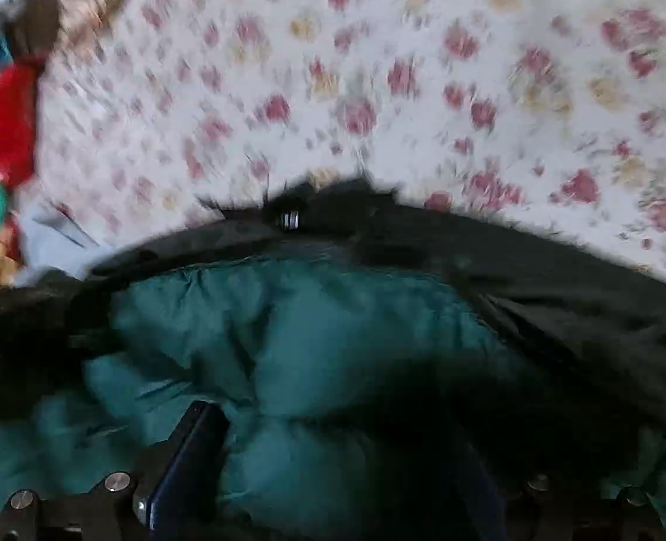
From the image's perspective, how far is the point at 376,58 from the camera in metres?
0.258

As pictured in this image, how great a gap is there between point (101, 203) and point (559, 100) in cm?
51.0

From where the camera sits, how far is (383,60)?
0.257 m

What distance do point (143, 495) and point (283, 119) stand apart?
0.971 ft

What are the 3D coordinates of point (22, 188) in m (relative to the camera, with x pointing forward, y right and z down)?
(0.511, -0.607, -0.187)

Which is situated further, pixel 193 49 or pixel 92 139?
pixel 92 139

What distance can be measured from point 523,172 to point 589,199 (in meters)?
0.056

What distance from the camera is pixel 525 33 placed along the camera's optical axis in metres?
0.206

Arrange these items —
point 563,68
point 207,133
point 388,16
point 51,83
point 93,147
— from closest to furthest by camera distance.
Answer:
point 563,68, point 388,16, point 207,133, point 93,147, point 51,83

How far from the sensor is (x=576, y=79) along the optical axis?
0.201m

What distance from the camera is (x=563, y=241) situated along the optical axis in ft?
0.725

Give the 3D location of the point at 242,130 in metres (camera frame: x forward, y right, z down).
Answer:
(0.313, -0.082, -0.132)

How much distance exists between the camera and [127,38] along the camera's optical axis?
1.237 feet

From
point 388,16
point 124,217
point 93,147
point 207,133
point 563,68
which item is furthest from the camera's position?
point 93,147

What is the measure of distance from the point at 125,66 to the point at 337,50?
0.340m

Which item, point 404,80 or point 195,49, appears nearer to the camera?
point 404,80

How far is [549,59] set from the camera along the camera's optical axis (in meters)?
0.205

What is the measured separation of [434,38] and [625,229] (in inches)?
8.01

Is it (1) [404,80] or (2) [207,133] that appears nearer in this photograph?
(1) [404,80]

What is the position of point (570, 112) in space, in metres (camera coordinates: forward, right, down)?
(0.211, 0.176, -0.124)

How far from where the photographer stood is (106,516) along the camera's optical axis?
5.3 cm

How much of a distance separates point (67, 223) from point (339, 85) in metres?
0.415

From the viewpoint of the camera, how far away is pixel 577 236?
21.8 centimetres
